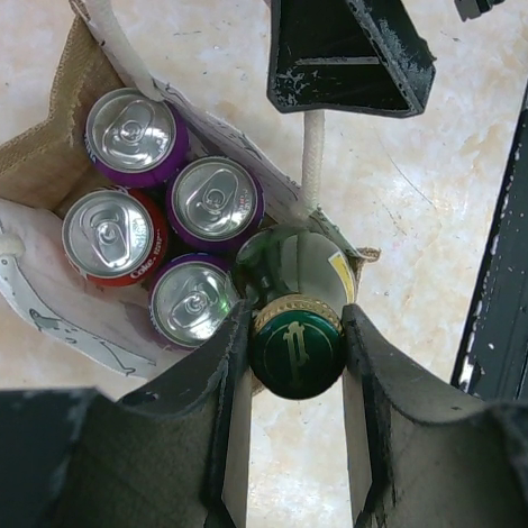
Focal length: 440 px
Confirm or deny: the red can near (115, 227) is wider than 4.6 cm.

Yes

Find the real distance, not the image one, between the purple can near (137, 135) and the red can near (115, 227). Tell me briefly.

5.9 cm or so.

